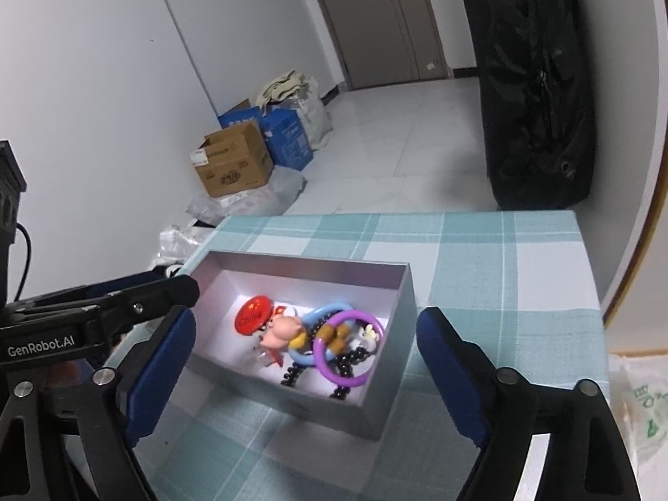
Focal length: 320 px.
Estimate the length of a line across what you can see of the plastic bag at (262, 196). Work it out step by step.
Real span ≈ 45.8 cm
Edge pixels: (200, 220), (305, 180)
Apparent span = √((305 - 200)² + (220 - 180)²) = 112 px
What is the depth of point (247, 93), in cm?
155.2
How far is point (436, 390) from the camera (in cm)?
17.0
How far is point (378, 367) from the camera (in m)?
0.142
